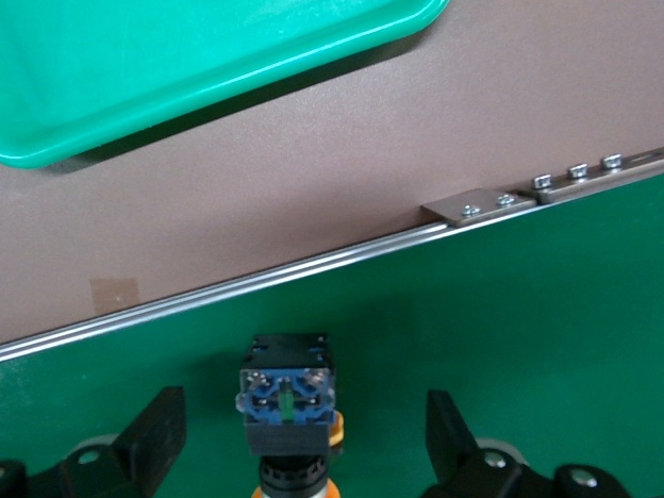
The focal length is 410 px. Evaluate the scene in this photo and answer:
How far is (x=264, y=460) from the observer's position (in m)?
0.158

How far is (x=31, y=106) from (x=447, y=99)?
0.741 feet

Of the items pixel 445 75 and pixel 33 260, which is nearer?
pixel 445 75

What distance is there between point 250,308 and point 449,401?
8.7 centimetres

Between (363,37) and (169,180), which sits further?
(169,180)

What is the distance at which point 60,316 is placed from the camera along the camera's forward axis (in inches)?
10.07

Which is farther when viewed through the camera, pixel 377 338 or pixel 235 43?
pixel 235 43

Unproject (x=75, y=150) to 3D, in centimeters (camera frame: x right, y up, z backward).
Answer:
(-13.0, 5.0, -20.9)

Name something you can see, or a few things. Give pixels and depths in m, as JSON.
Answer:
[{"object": "green tray", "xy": [206, 57], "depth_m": 0.216}, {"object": "yellow-capped button", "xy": [289, 401], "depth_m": 0.147}]

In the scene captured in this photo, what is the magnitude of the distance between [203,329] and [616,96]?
239mm

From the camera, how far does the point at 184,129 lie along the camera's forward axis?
227 mm

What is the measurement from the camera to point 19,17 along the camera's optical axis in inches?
8.53

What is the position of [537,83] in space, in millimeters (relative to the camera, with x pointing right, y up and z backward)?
(109, 87, -215)

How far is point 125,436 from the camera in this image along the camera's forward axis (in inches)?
4.59

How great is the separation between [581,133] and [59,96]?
28.4 centimetres

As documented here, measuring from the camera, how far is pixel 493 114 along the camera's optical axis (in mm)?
219

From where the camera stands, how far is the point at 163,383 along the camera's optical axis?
18.3cm

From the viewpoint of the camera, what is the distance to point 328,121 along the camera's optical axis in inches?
8.79
